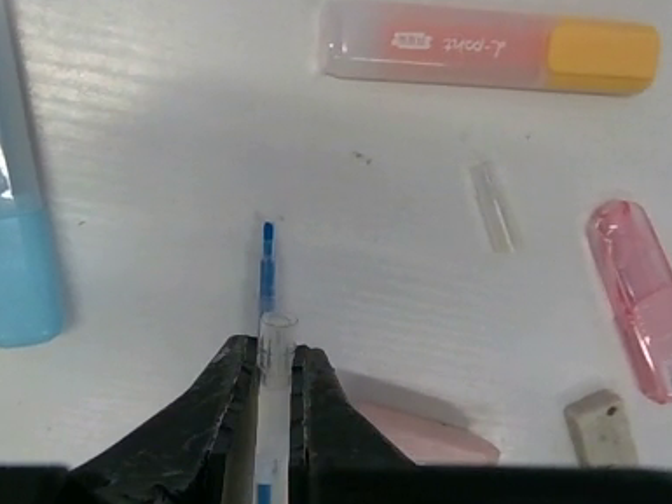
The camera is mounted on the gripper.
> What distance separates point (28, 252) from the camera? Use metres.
0.199 metres or so.
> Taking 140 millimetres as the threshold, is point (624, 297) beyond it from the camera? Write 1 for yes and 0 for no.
1
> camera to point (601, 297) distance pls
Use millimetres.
Somewhere near 267 millimetres.
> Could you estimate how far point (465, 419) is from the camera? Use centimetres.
26.2 centimetres or so.
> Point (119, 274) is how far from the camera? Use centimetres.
It's roughly 22.1 centimetres from the lens.
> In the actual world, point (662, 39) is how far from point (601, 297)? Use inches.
~3.8 inches
